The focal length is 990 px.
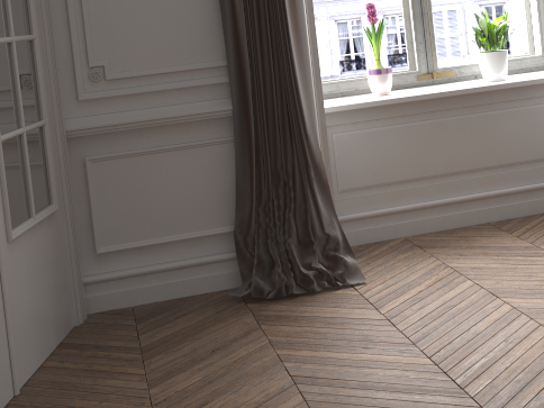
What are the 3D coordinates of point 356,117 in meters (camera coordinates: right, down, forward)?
(0.41, -0.42, 4.81)

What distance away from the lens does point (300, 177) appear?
4282 mm

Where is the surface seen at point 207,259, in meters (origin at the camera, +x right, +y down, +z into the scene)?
(-0.27, 0.23, 4.39)

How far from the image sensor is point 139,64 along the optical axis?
4.23m

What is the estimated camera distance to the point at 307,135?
4.33 m

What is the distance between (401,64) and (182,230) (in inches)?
164

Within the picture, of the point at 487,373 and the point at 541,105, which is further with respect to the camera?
the point at 541,105

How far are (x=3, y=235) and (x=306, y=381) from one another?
1.13 meters

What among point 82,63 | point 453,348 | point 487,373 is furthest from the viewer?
point 82,63

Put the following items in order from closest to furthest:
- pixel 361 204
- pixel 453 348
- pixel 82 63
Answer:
1. pixel 453 348
2. pixel 82 63
3. pixel 361 204

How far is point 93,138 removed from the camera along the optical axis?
14.0 ft

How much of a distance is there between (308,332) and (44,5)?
1649mm

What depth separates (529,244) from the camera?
451cm

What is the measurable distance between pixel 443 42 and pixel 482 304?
15.3ft

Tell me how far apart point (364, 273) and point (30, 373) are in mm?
1456

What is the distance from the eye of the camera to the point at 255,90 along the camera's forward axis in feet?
13.9

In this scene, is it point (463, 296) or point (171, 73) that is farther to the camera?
point (171, 73)

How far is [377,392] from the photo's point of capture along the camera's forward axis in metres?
3.11

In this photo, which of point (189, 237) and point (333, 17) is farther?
point (333, 17)

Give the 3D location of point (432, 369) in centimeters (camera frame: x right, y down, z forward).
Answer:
(51, 51, 323)

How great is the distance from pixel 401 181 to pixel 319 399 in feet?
6.50

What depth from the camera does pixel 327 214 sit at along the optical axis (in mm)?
4352

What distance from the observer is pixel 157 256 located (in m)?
4.39
